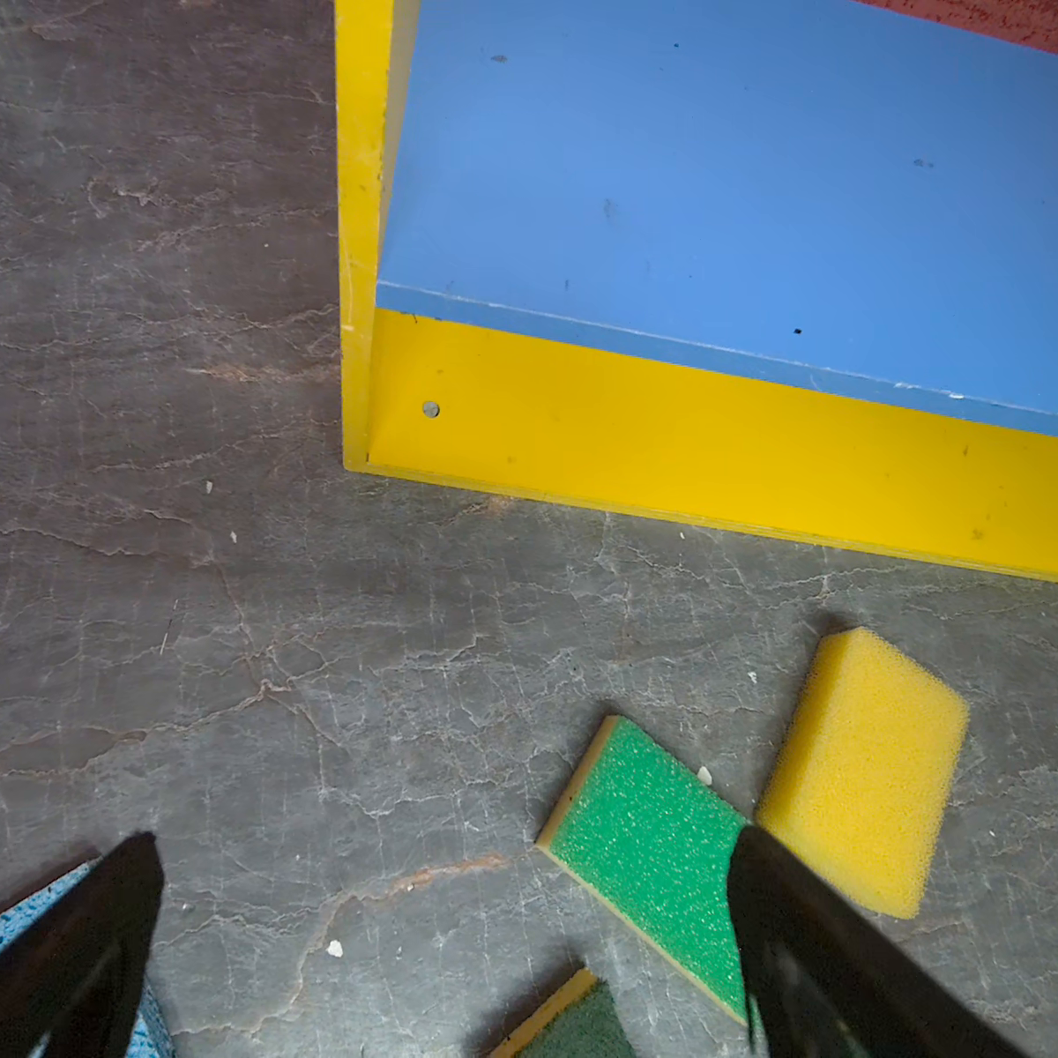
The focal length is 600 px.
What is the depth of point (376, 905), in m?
0.263
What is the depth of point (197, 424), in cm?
31.9
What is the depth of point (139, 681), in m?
0.276
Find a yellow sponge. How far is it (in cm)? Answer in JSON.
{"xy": [859, 787], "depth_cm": 28.6}
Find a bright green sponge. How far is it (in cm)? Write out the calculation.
Pixel: (641, 831)
Edges: (628, 923), (730, 806)
Size in the image = sqrt((730 - 628)**2 + (923 - 806)**2) = 155 px
True size ~ 6.9 cm
Depth = focal length * true size / size in the image = 600 * 6.9 / 155 = 26.7 cm
